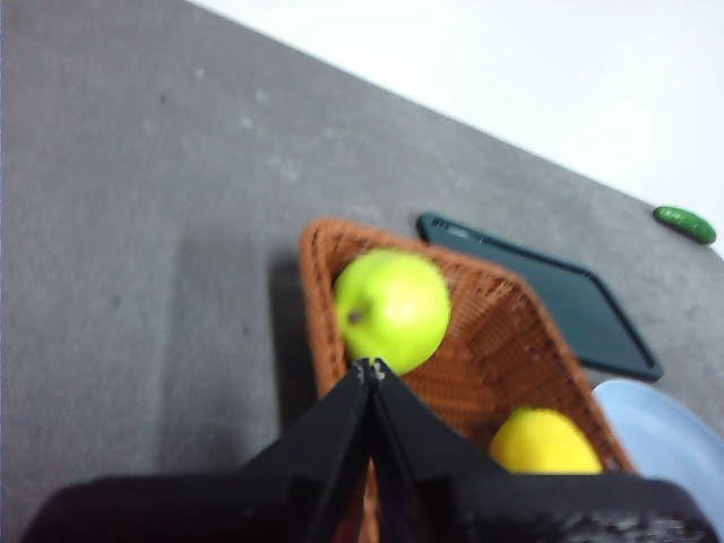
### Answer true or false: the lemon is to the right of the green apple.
true

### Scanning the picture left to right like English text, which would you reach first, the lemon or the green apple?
the green apple

